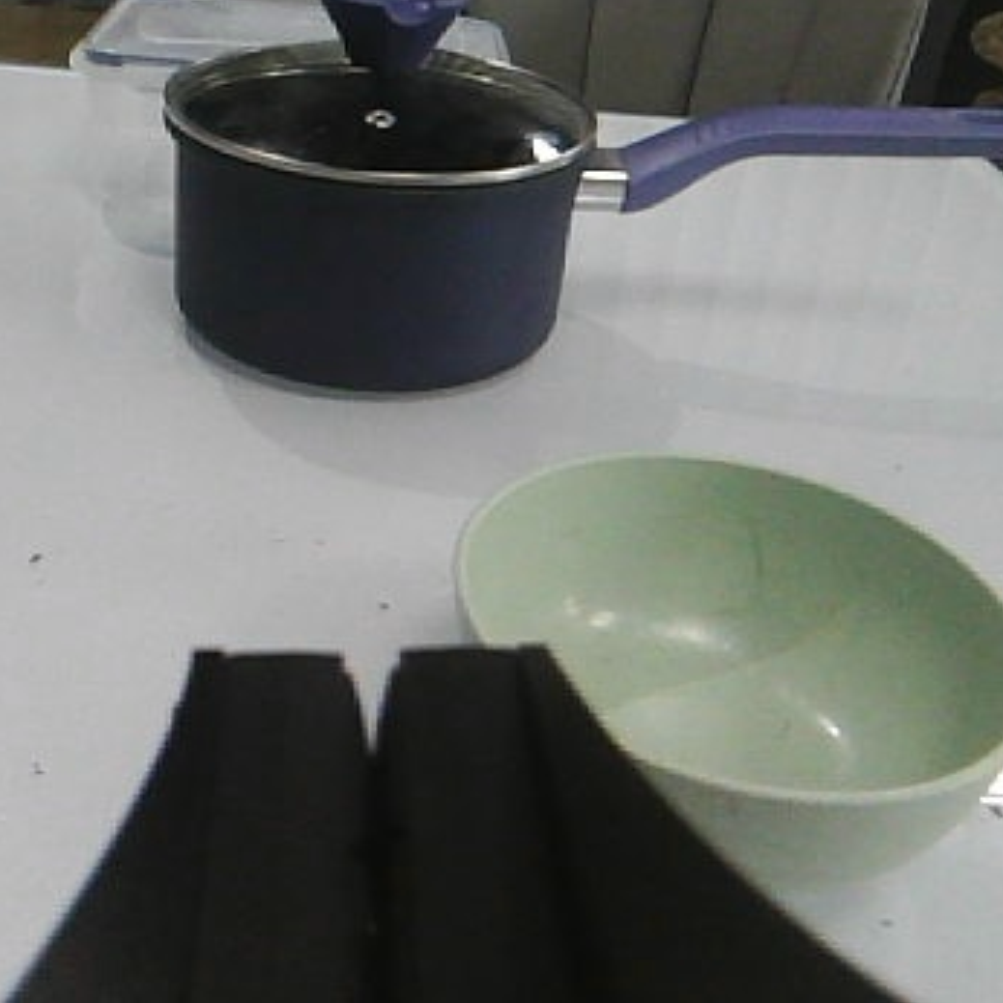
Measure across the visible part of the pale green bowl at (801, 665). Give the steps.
Real size ≈ 13.8 cm
Edge pixels: (565, 465), (964, 815)
Apparent size = sqrt((964 - 565)^2 + (815 - 465)^2) = 531 px
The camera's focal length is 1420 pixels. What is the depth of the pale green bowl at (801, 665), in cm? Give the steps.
Depth = focal length * real size / apparent size = 1420 * 13.8 / 531 = 36.9 cm
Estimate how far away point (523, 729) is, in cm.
10.5
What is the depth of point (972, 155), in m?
0.579
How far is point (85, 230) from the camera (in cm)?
67.7
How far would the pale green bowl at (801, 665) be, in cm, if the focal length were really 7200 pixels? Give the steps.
Depth = focal length * real size / apparent size = 7200 * 13.8 / 531 = 187.1 cm
